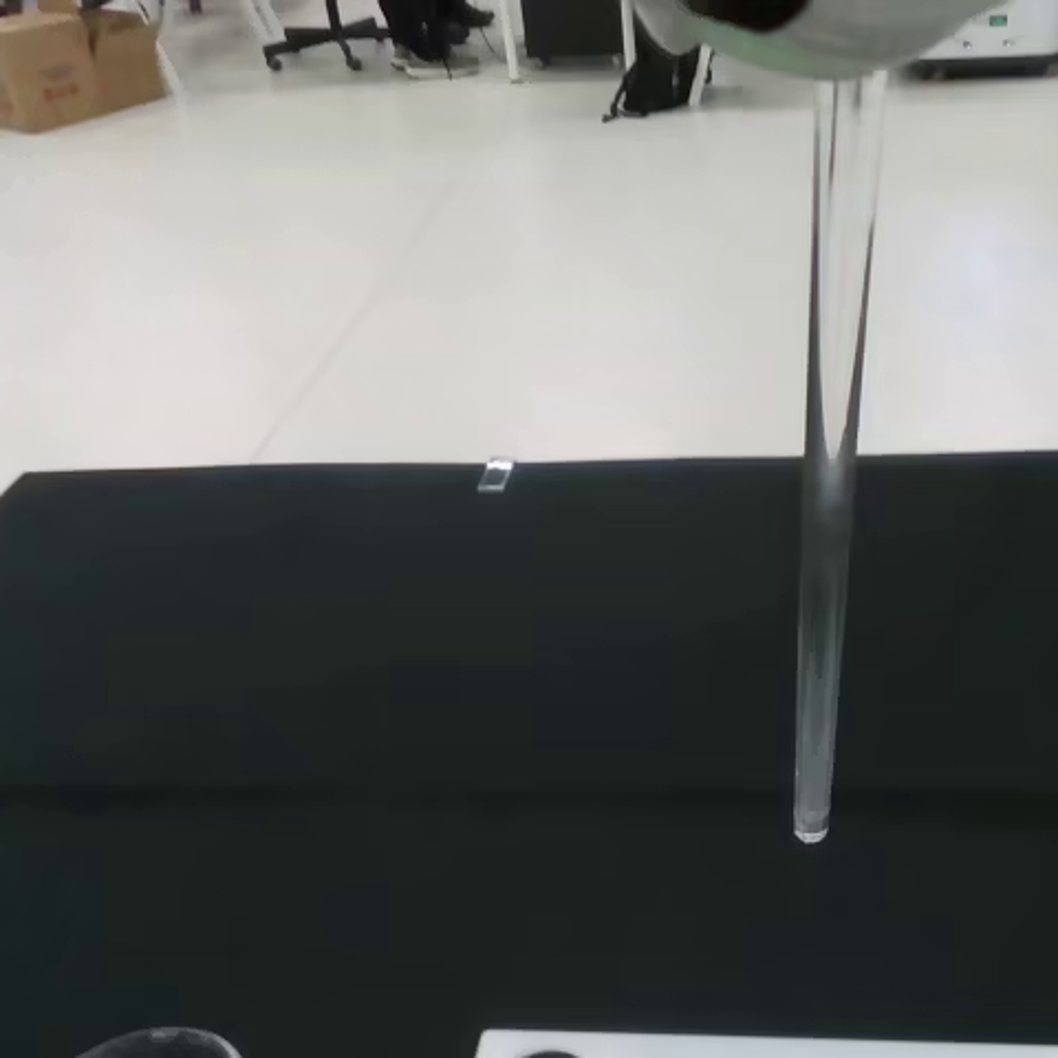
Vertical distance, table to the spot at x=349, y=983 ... 0.0 cm
